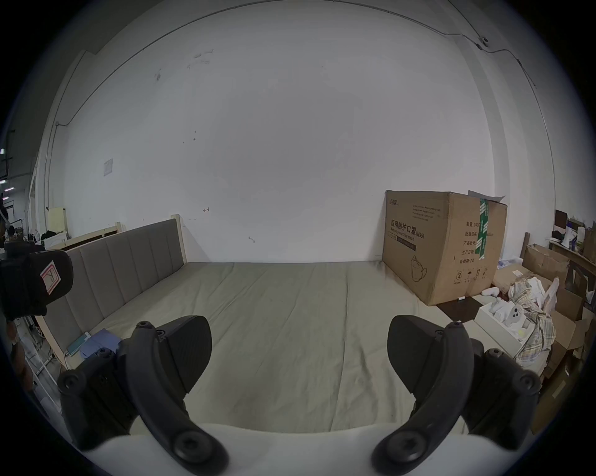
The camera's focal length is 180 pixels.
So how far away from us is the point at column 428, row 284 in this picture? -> The depth is 0.628 metres.
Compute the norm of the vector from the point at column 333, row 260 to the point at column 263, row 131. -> Best guess: 0.996 metres.
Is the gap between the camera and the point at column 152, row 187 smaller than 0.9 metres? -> no
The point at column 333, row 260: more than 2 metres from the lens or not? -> no
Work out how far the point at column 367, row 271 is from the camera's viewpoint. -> Roughly 1.008 metres from the viewpoint.
